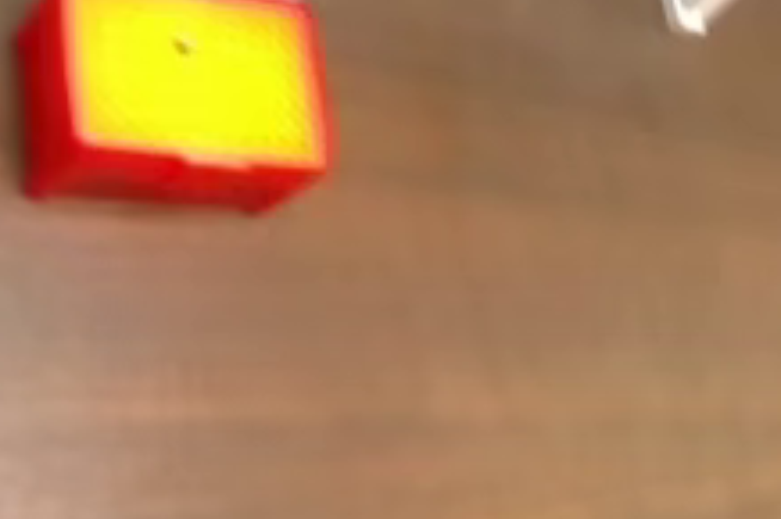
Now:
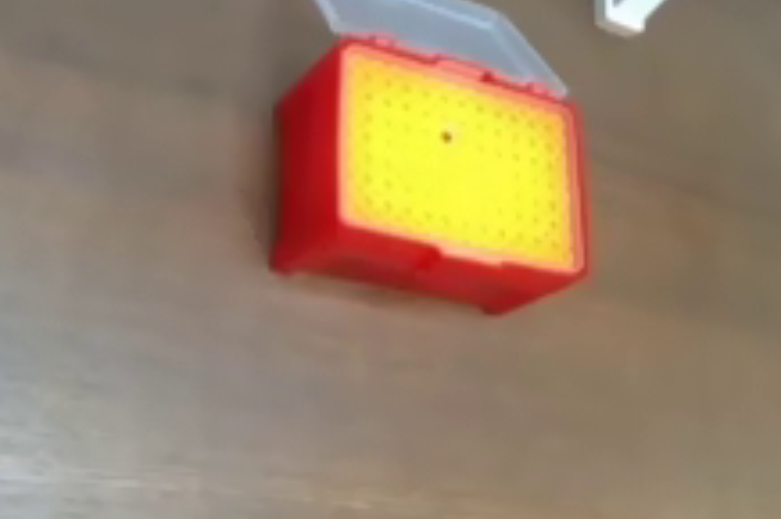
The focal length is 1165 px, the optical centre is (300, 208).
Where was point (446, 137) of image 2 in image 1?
[182, 51]
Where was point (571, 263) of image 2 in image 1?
[317, 158]
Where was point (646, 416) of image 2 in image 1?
[413, 292]
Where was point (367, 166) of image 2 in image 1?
[104, 87]
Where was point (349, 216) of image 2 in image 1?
[90, 138]
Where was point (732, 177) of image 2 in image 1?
[477, 57]
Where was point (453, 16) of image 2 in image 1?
out of view
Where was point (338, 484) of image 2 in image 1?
[118, 397]
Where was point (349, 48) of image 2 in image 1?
out of view
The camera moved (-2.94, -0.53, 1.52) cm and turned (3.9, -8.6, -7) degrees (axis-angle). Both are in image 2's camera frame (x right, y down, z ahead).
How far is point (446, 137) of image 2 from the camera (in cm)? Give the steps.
Same point in image 1: (182, 51)
Lens distortion: small
With the camera's turn undone = (182, 51) rotated by (-3.9, 8.6, 7) degrees = (372, 129)
Parallax in x = 372 - 446 = -74 px
Pixels from centre = 372 - 300 = 72 px
Depth = (focal length * move right - pixels from centre * move ahead) / parallax = (1165 * (-2.94) - 72 * 1.52) / (-74) = (-3425.1 - 109.44) / (-74) = -3534.54 / (-74) = 47.8 cm
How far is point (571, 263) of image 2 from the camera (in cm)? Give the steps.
Same point in image 1: (317, 158)
Lens distortion: small
With the camera's turn undone = (317, 158) rotated by (-3.9, 8.6, 7) degrees = (494, 250)
Parallax in x = 494 - 571 = -77 px
Pixels from centre = 494 - 300 = 194 px
Depth = (focal length * move right - pixels from centre * move ahead) / parallax = (1165 * (-2.94) - 194 * 1.52) / (-77) = (-3425.1 - 294.88) / (-77) = -3719.98 / (-77) = 48.3 cm
